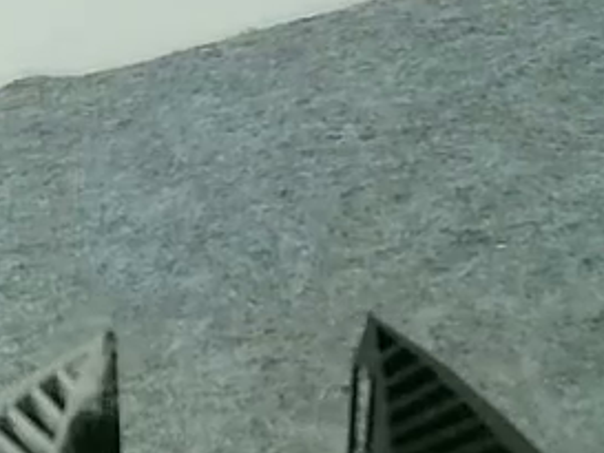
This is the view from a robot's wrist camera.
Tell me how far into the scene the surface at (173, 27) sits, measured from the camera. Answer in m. About 0.447 m.
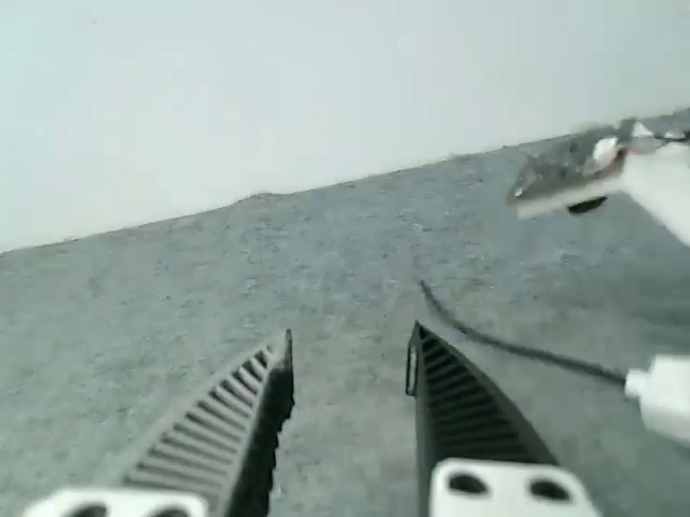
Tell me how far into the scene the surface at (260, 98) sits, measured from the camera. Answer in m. About 0.411 m.
